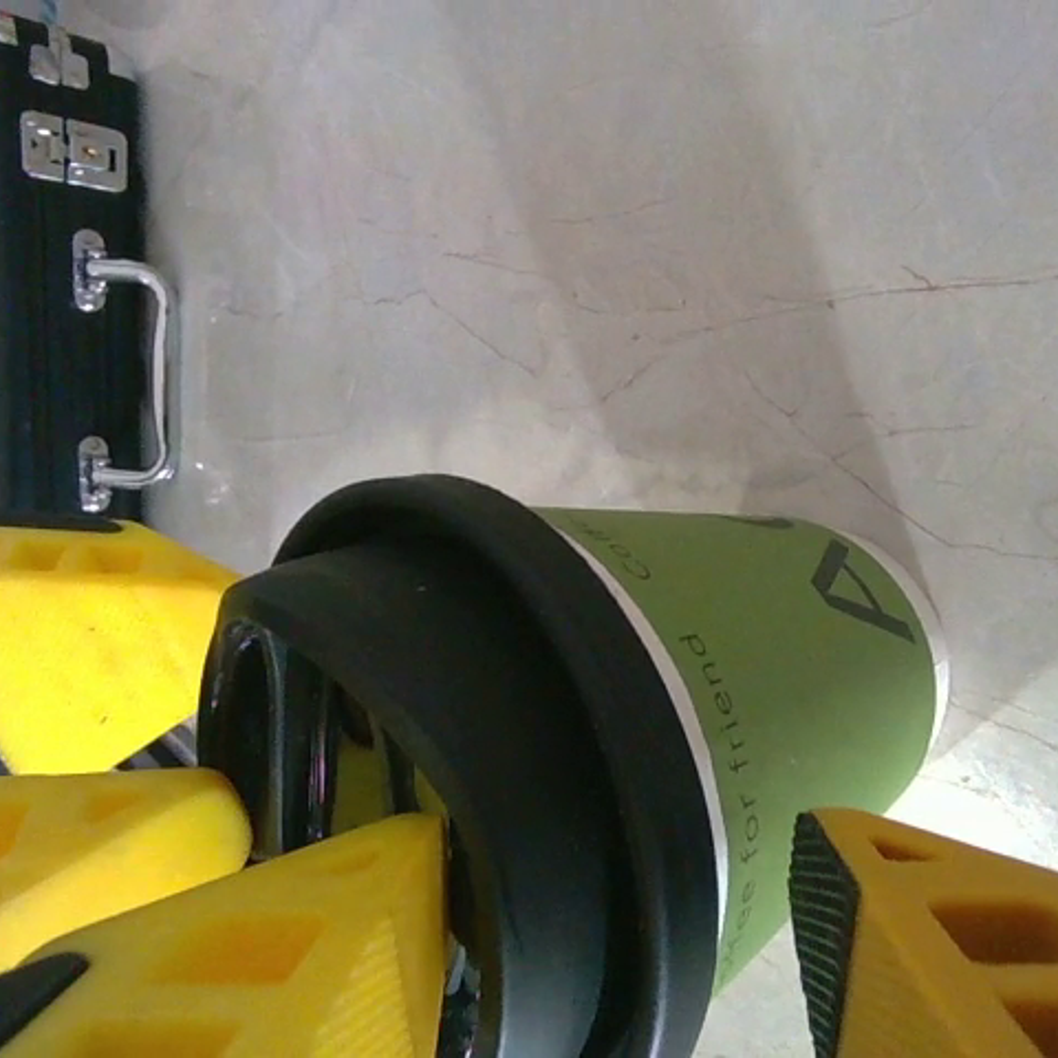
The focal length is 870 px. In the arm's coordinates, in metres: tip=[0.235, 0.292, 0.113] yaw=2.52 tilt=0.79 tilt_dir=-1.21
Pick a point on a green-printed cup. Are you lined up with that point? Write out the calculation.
Green-printed cup: at (801, 662)
Spot straight below the gripper: (627, 858)
Gap right in the picture ~ 0.000 m
Gap up in the picture ~ 0.015 m
Picture right, in the arm's axes = (cos(yaw), sin(yaw)) = (cos(2.52), sin(2.52)) = (-0.813, 0.582)
Picture up, in the arm's axes = (-sin(yaw), cos(yaw)) = (-0.582, -0.813)
Move = gap right * picture right + gap up * picture up = 0.000 * (-0.813, 0.582) + 0.015 * (-0.582, -0.813) = (-0.009, -0.012) m
Goal = tip + move = (0.235, 0.292) + (-0.009, -0.012) = (0.226, 0.280) m
Distance to move = sqrt((-0.009)**2 + (-0.012)**2) = 0.015 m
Lined up (within 0.02 m)? 0.015 < 0.02, so yes
